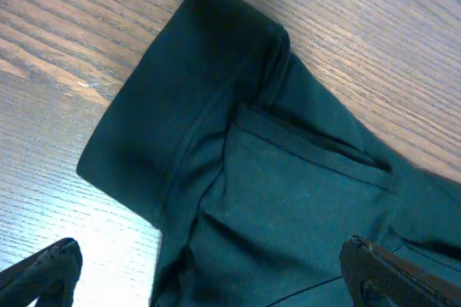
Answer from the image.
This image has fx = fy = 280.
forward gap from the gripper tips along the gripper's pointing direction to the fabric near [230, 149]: 13.3 cm
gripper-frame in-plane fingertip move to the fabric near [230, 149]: 1.5 cm to the right and 2.4 cm down
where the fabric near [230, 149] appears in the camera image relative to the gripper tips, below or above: above
